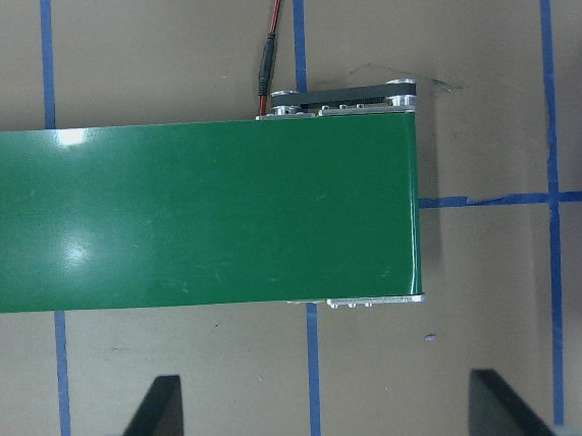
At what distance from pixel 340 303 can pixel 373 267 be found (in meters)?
0.04

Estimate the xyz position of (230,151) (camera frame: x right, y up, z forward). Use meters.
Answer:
(-0.049, 0.054, 0.381)

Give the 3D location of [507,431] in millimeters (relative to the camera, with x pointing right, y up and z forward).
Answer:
(55, -55, 122)

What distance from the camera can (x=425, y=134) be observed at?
44.8 centimetres

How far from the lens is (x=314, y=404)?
46.2 cm

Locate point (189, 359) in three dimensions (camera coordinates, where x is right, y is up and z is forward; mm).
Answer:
(-98, -136, 459)

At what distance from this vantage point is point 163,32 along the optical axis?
441 mm

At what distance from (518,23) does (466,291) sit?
0.856 ft

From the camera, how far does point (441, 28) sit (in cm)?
44.2

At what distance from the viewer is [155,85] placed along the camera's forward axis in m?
0.44

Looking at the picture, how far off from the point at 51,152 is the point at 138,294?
0.444 ft

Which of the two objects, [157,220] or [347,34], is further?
[347,34]

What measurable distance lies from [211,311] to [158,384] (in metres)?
0.32

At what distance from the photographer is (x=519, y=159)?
1.476 feet

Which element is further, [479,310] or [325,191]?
[479,310]

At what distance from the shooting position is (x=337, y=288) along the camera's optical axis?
1.262ft

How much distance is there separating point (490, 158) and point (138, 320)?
0.37m

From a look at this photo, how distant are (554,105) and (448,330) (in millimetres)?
239

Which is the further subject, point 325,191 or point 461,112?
point 461,112

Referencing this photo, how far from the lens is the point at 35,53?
1.448ft

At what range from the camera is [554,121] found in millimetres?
448
